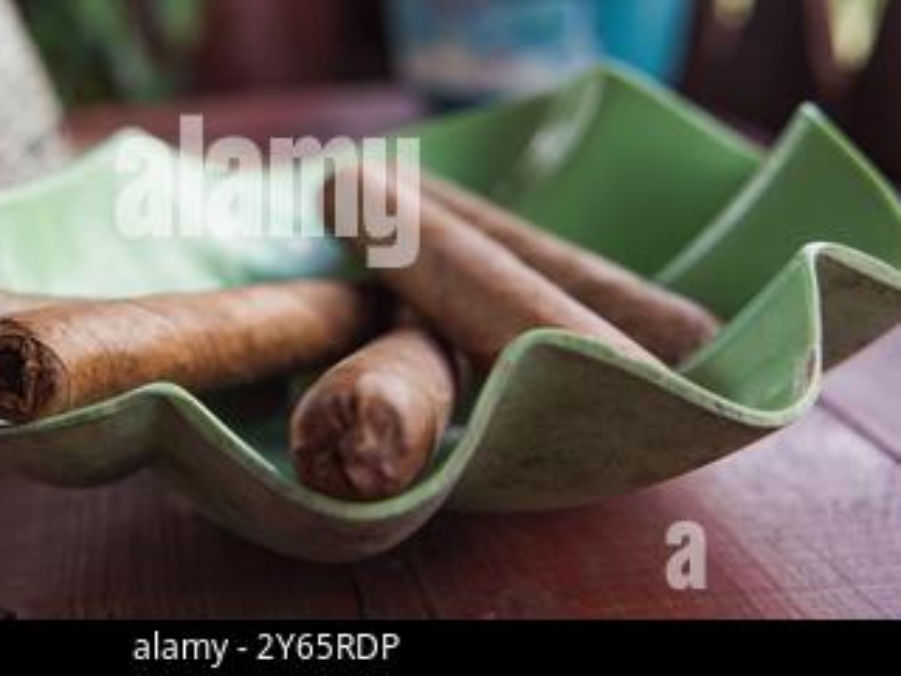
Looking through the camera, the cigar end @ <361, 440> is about 31.2 cm away.
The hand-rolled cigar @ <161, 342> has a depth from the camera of 35.5 cm.
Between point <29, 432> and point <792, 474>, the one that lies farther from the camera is point <792, 474>.
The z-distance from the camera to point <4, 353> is 33.3 cm.
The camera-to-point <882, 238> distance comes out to 37.3 cm.
